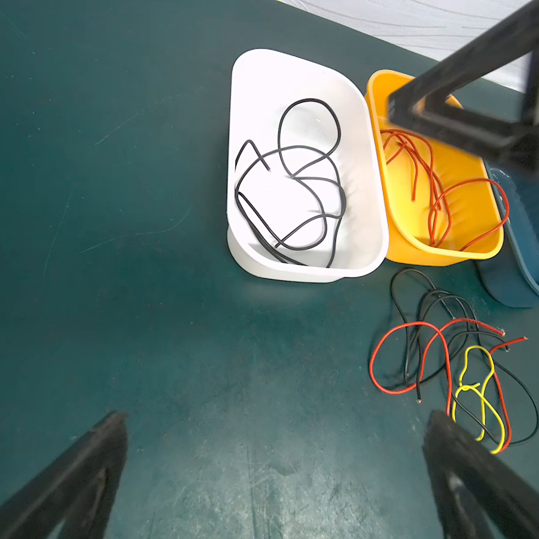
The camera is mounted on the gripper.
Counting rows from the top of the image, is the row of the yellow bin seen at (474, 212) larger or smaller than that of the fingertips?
Smaller.
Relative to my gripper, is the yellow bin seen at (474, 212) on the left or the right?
Right.
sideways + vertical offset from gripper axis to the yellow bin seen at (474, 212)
Right: 26.7 cm; down: 3.5 cm.
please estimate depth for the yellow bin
39.1 cm.
